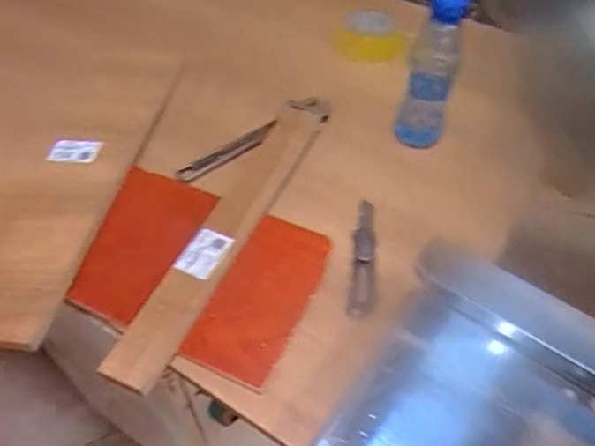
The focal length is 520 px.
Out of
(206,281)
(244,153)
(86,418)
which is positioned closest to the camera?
(206,281)

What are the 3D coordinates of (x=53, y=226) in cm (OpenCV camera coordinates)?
(-27.6, 0.3, 59.2)

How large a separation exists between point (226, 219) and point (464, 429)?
0.33m

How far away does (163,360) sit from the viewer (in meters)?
0.51

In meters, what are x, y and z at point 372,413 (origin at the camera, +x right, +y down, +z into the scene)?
(0.058, 0.149, 0.409)

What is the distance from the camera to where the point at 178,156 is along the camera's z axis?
2.452 ft

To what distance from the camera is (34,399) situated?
4.315ft

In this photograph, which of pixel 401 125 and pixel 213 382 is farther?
pixel 401 125

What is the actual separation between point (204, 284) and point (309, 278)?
0.373ft

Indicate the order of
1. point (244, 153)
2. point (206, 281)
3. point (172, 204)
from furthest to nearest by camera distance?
point (244, 153) → point (172, 204) → point (206, 281)

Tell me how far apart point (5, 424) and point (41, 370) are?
0.15 m

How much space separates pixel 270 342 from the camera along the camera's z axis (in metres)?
0.52

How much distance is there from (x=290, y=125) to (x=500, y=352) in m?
0.41

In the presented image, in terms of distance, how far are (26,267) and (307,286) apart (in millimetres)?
302

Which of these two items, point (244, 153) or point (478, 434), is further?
point (244, 153)

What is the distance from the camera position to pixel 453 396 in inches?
16.49

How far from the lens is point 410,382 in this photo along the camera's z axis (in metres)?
0.42

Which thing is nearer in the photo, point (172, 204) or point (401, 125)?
point (172, 204)

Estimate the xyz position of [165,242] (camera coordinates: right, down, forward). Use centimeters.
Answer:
(-15.2, 2.3, 60.1)

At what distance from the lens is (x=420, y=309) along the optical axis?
470 millimetres

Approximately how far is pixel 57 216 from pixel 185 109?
22.2cm

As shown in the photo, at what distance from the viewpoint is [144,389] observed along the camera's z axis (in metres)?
0.48

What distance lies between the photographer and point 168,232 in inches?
23.81
